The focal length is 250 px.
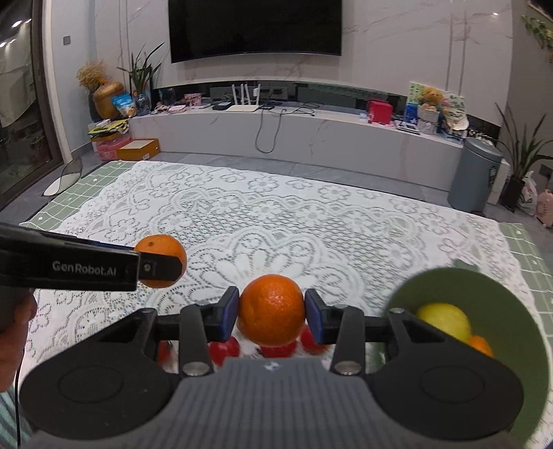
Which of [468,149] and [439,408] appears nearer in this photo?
[439,408]

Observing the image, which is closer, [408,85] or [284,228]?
[284,228]

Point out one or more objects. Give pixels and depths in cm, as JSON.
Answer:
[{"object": "grey bin", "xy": [475, 180], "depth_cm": 103.8}, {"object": "green bowl", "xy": [460, 287], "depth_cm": 20.7}, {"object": "yellow fruit", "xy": [444, 319], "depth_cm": 18.7}]

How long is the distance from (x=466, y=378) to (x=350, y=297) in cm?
25.5

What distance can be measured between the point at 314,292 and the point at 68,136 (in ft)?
9.550

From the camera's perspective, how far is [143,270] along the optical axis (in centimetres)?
15.0

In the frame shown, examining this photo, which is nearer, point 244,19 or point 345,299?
point 345,299

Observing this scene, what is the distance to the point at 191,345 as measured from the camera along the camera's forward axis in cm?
6.7

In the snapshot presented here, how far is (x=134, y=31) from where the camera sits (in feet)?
4.791

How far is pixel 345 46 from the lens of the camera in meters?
1.254

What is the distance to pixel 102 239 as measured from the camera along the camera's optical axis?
378mm

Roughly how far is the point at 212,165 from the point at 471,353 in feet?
5.492

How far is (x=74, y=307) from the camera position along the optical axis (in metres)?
0.263

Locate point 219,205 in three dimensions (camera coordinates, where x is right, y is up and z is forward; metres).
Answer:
(-0.091, 0.047, 0.448)

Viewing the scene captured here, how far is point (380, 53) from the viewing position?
3.974 feet

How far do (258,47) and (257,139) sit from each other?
2.062 ft

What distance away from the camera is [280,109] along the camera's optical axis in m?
1.507

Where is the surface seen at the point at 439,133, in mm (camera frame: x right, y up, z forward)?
(1060, 627, 1303)
